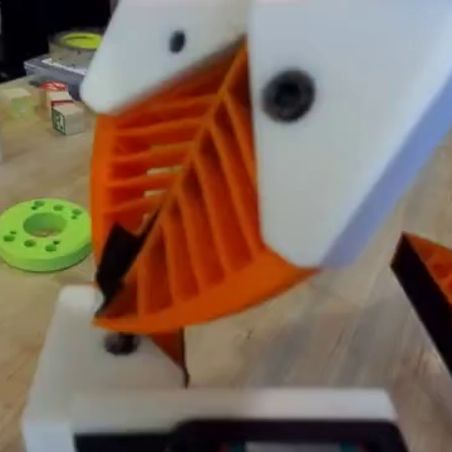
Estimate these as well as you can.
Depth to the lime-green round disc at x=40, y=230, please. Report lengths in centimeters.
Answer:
That's 43.4 centimeters.
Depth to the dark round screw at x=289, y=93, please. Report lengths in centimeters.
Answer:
That's 10.7 centimeters.
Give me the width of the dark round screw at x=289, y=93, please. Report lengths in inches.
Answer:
Maybe 0.5 inches.
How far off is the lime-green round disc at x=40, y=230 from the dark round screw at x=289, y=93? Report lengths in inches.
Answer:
Roughly 14.4 inches in a straight line.
